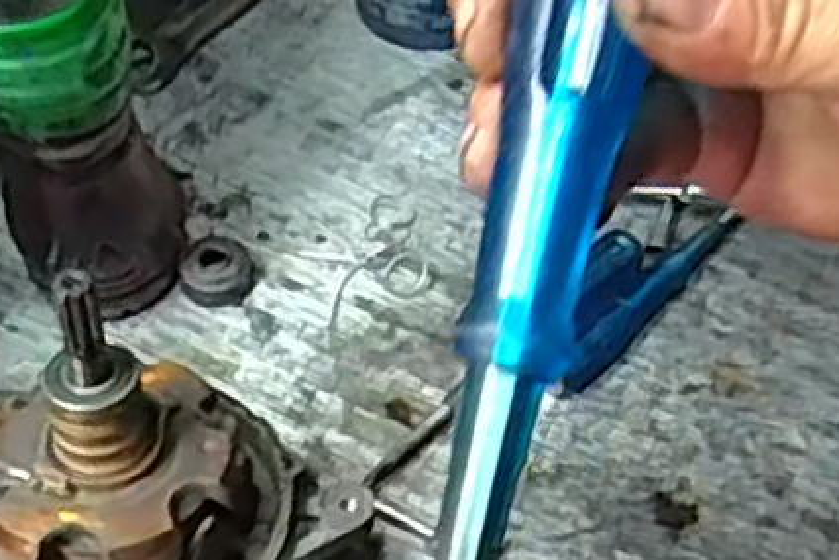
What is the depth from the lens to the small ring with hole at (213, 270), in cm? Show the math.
Edge pixels: (178, 271), (257, 271)
Physical size across the line of sight ≈ 4.2 cm
Size in pixels = 257 - 178 = 79 px
Focal length ≈ 1240 px
Depth = focal length × physical size / size in pixels = 1240 × 4.2 / 79 = 65.9 cm
